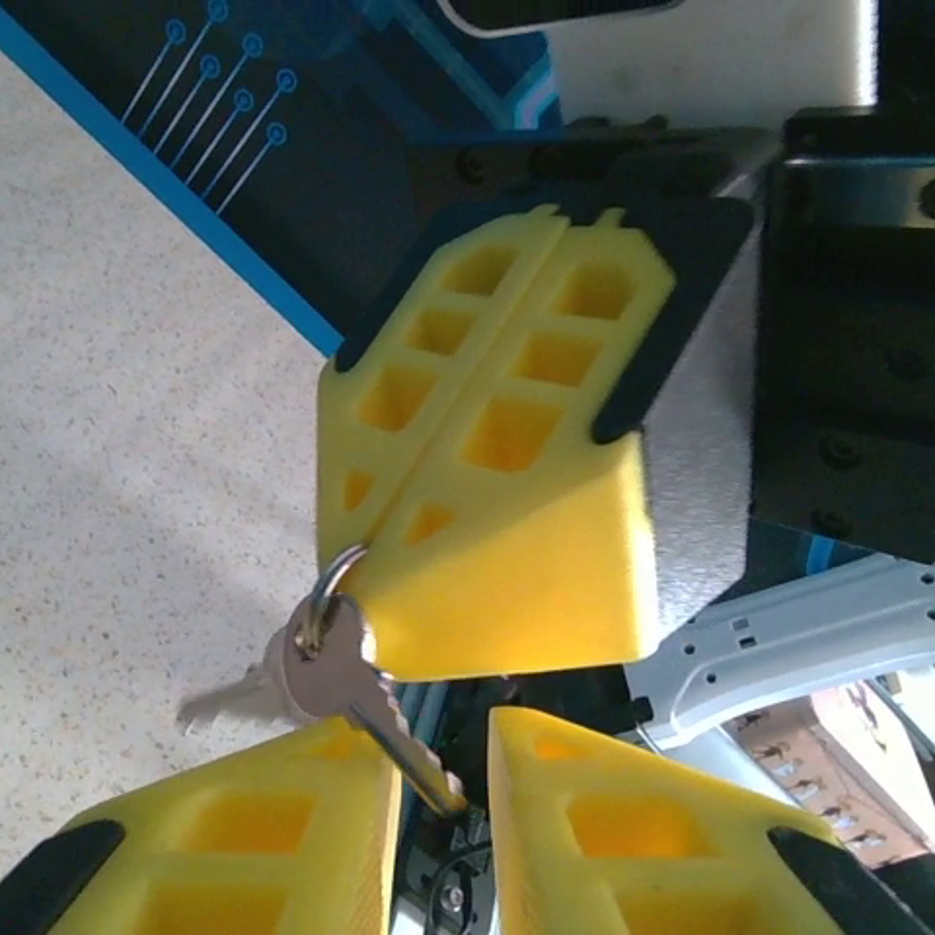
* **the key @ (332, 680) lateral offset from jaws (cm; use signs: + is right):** -1.3
